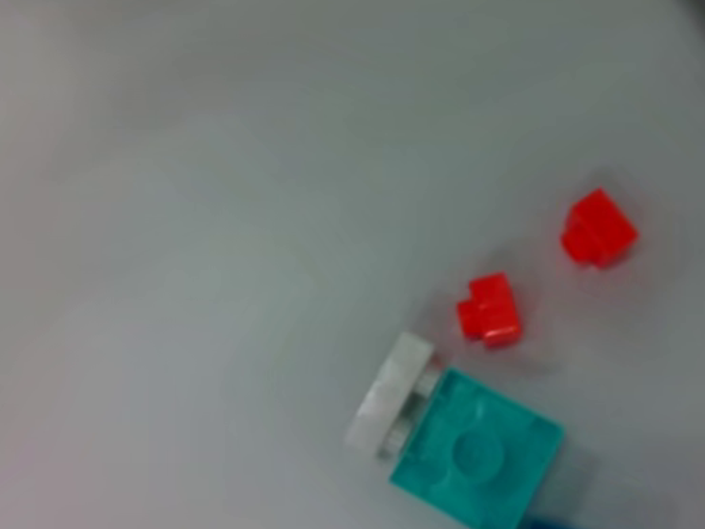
How far is the point at (412,186) from me, looking through this camera?
Roughly 228 millimetres from the viewpoint.
Depth to the point at (212,38), please.
Roughly 247 millimetres from the viewpoint.
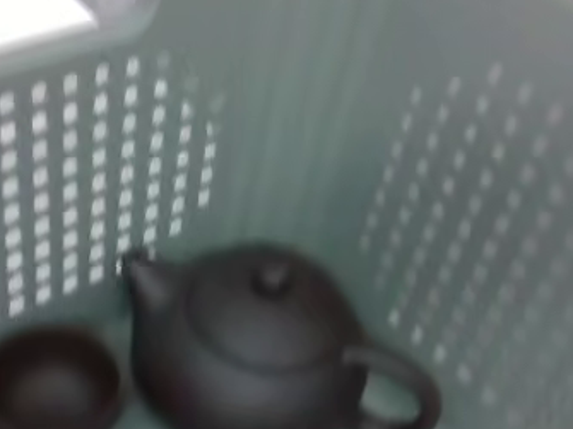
How far is the point at (443,14) from me, looking through this camera?
Roughly 305 millimetres from the viewpoint.
Depth to the point at (421,173), please.
Roughly 335 millimetres from the viewpoint.
